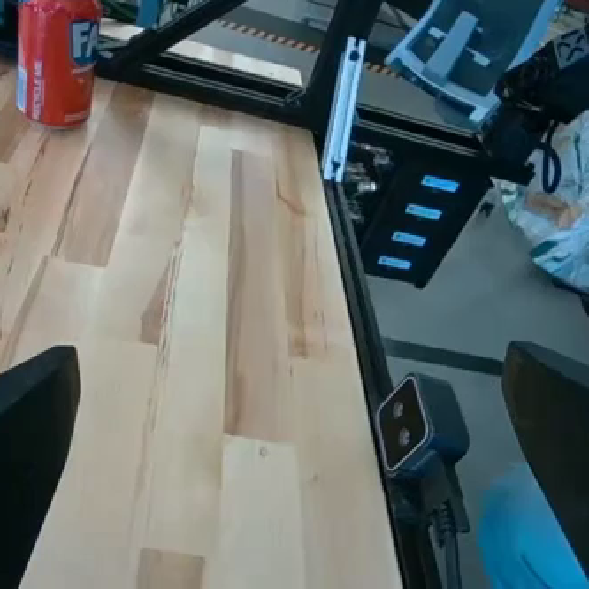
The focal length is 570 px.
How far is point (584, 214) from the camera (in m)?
2.20
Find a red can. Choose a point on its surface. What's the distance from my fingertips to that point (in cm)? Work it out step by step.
Where the fingertips would meet: pixel (292, 375), depth ≈ 11.0 cm
Red can: pixel (61, 7), depth ≈ 46.0 cm
Forward = object depth − fingertip depth = 46.0 − 11.0 = 35.0 cm
Right of the fingertips ≈ -15.4 cm
Down from the fingertips ≈ -23.5 cm
Distance = √(forward² + right² + down²) = √(35.0² + (-15.4)² + (-23.5)²) = 44.9 cm
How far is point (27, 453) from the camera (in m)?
0.09
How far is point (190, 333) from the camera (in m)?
0.38
